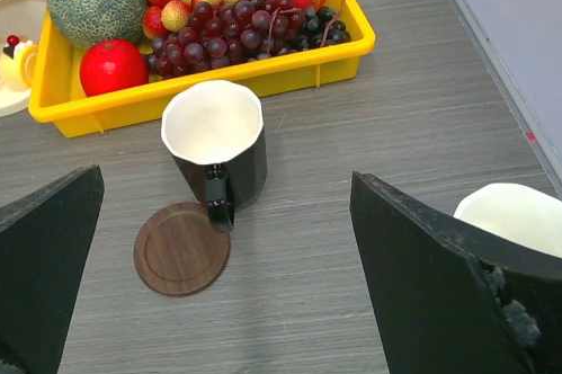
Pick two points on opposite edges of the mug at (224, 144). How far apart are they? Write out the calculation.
True size ≈ 11.7 cm
Edges: (191, 87), (256, 198)
Size in the image = √((256 - 191)² + (198 - 87)²) = 129 px
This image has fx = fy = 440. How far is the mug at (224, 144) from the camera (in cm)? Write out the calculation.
Distance = focal length × true size / size in the image = 440 × 11.7 / 129 = 39.9 cm
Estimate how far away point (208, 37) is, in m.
0.459
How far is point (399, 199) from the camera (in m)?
0.113
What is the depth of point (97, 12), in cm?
49.8
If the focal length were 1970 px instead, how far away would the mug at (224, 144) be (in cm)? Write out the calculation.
Distance = focal length × true size / size in the image = 1970 × 11.7 / 129 = 178.7 cm
